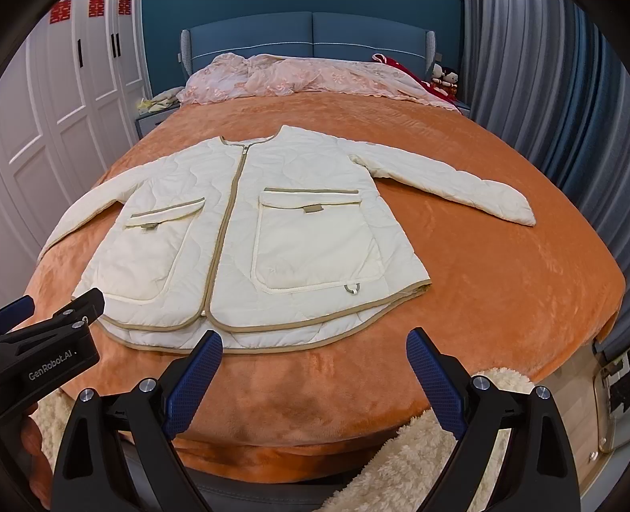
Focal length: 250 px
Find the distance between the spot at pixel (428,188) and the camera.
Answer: ~17.7 in
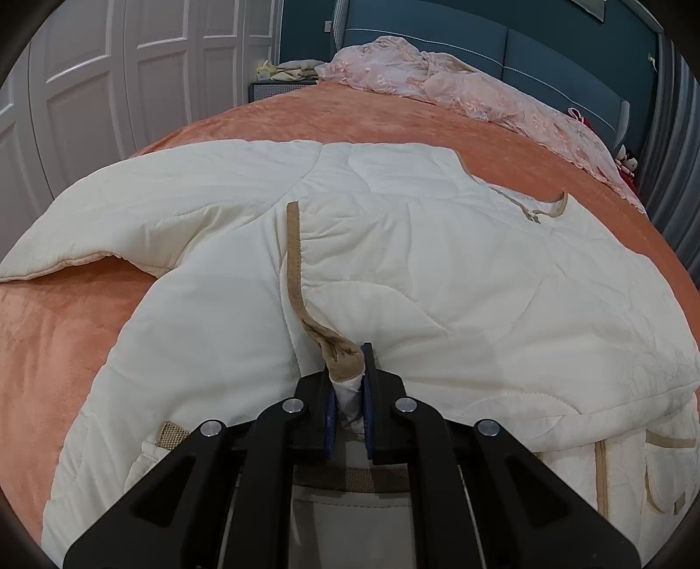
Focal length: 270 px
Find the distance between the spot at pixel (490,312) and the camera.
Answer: ~4.9 in
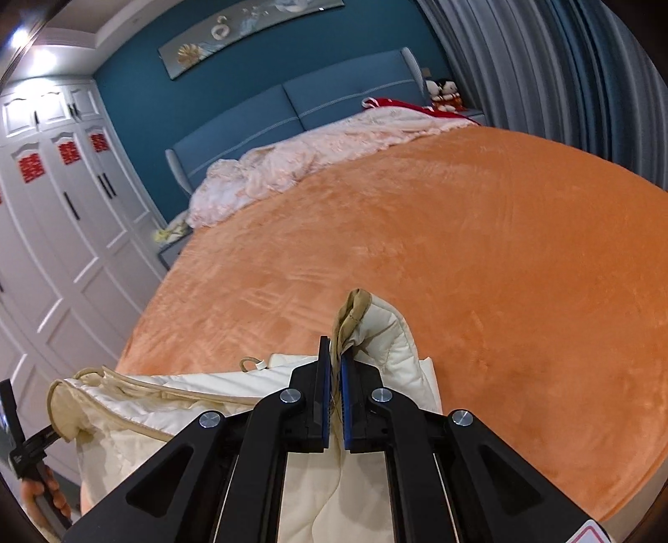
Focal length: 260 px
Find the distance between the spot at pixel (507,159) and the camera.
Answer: ~24.4 in
